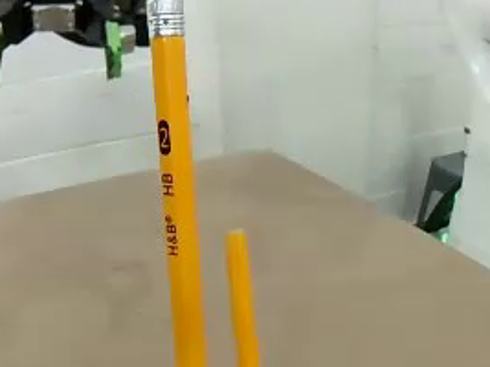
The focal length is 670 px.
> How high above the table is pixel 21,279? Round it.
0 centimetres.
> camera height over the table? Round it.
27 centimetres.
